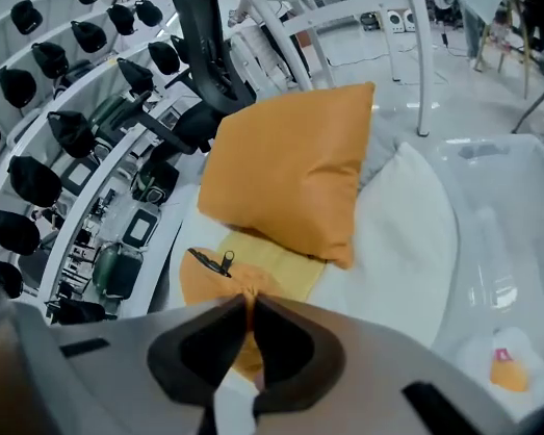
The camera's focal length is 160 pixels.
Depth to point [146, 210], please. Use centimeters.

79.5 cm.

Estimate the camera's range to point [346, 172]. Use centimeters.

27.7 cm.

please estimate depth for point [239, 202]
Use centimeters.

36.9 cm.

how far between point [346, 172] and point [239, 202]
Use centimeters.

23.9 cm.

Report the depth value at point [275, 75]. Use centimeters.

174.6 cm.

Order point [195, 174] and point [207, 222] by distance to the camera: which is closest?

Point [207, 222].

Compute the depth of point [296, 93] in camera coordinates. Use centimeters.

31.8 cm.

